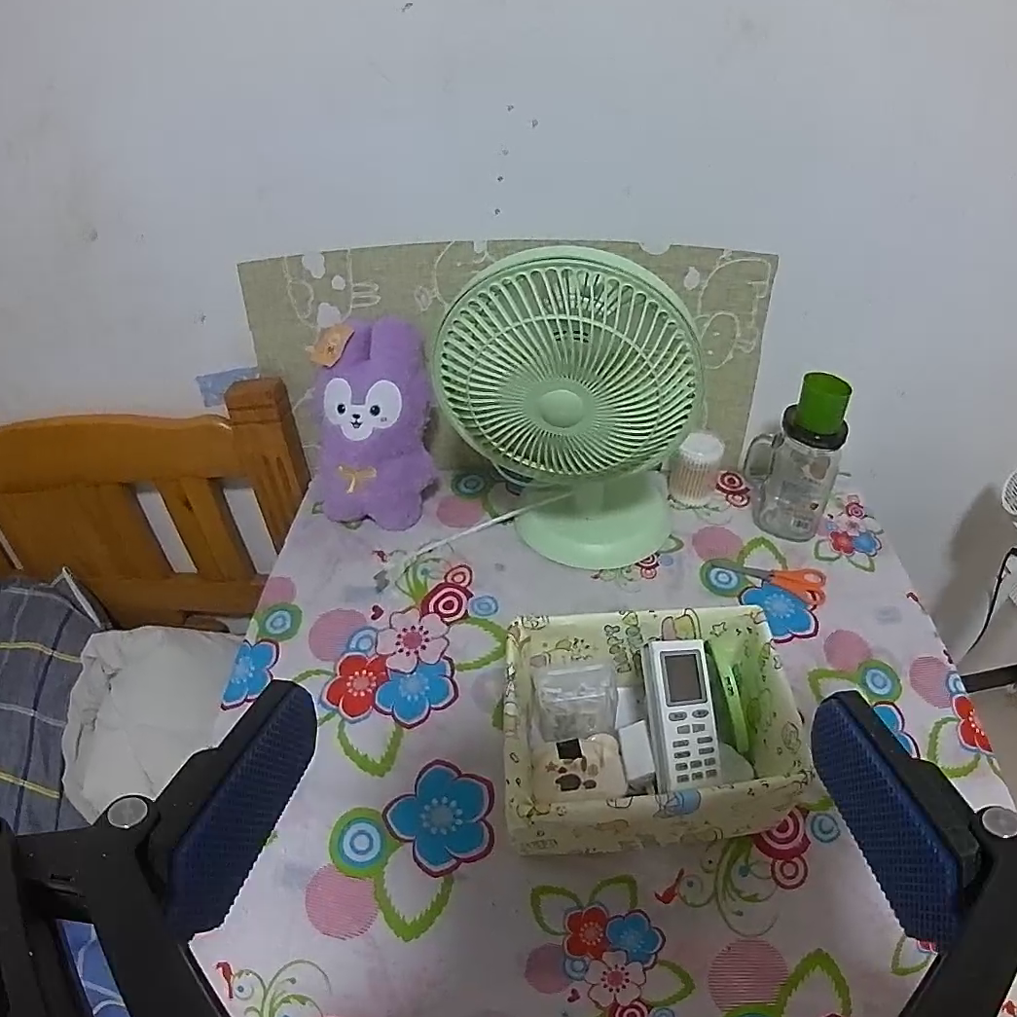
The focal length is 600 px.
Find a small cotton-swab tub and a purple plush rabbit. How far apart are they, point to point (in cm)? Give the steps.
Small cotton-swab tub: at (700, 468), depth ≈ 66.0 cm
Purple plush rabbit: at (369, 439), depth ≈ 59.8 cm
Difference in the image plane ≈ 35.7 cm
Depth difference = 66.0 - 59.8 = 6.2 cm
Total distance = √(difference in the image plane² + depth difference²) = √(35.7² + 6.2²) = 36.2 cm
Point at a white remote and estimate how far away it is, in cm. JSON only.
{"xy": [682, 716], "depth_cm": 39.6}
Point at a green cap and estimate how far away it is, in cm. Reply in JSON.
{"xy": [824, 403], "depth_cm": 54.6}
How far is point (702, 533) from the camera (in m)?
0.656
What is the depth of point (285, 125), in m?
0.462
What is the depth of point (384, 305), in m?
0.605
